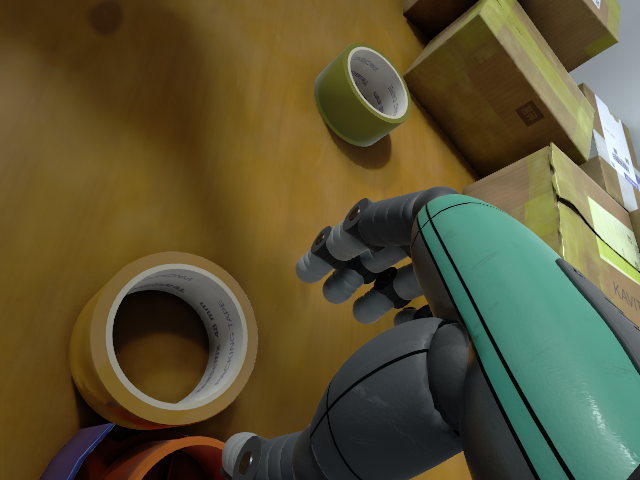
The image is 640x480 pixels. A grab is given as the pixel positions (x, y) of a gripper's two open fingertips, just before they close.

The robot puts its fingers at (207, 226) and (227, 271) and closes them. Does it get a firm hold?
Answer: No

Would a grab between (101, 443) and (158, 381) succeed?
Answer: No

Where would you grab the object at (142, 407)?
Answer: [[121, 254], [145, 306]]

